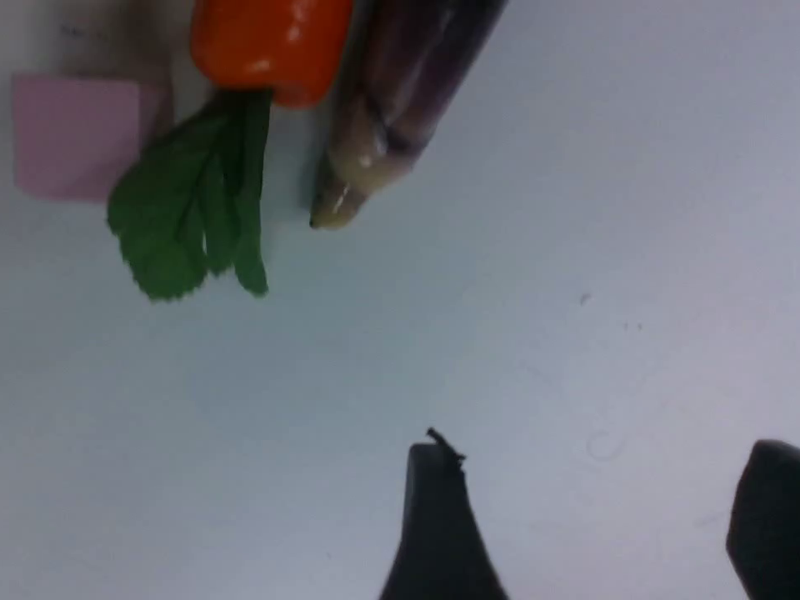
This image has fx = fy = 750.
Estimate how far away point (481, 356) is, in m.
0.242
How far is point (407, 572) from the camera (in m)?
0.079
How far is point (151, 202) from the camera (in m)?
0.204
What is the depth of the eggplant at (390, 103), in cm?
20.6
